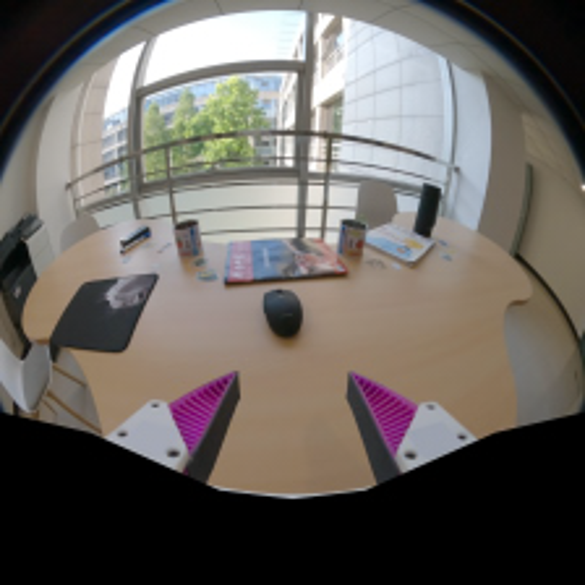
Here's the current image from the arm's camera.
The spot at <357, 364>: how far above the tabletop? 0.0 inches
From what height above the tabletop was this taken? 10.9 inches
